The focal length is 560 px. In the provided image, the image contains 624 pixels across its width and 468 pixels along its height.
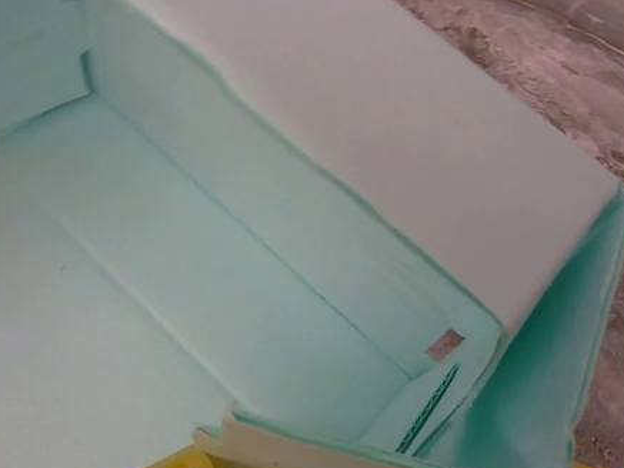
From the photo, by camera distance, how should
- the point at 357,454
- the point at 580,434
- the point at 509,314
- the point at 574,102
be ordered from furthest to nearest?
the point at 574,102 > the point at 580,434 > the point at 509,314 > the point at 357,454

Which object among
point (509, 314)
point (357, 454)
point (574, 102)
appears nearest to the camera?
point (357, 454)

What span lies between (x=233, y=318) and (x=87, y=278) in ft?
0.168

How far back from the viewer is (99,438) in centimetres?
16.6

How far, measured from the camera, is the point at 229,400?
0.573 ft

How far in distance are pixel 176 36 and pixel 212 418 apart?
0.112 meters

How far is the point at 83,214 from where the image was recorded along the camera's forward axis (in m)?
0.205

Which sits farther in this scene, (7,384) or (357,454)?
(7,384)

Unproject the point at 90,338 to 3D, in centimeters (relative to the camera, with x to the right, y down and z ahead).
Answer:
(-7.1, 3.4, 18.2)

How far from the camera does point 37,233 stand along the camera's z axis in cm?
20.1

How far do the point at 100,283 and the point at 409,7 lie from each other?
7.70 inches

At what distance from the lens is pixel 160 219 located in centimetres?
20.5

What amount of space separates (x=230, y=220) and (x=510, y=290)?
0.132 m

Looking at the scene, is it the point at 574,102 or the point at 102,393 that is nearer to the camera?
the point at 102,393

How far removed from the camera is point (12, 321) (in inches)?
7.25

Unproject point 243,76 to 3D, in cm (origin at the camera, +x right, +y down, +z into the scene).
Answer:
(-1.3, -3.0, 10.7)

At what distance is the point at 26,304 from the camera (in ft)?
0.614

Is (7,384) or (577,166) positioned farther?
(7,384)

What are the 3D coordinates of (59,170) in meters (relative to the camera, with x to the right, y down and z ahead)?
(-0.093, -0.023, 0.214)

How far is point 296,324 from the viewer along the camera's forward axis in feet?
0.616

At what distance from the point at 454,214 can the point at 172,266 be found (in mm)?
124

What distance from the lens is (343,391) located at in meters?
0.177

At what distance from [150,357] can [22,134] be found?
10.4 cm
